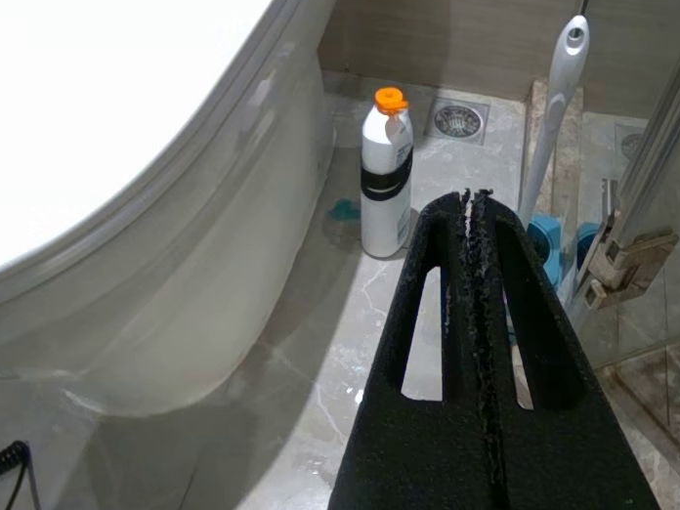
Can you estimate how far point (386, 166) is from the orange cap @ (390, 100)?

82 millimetres.

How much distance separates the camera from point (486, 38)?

954 millimetres.

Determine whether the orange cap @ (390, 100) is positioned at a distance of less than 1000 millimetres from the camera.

Yes.

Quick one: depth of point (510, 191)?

920 millimetres.

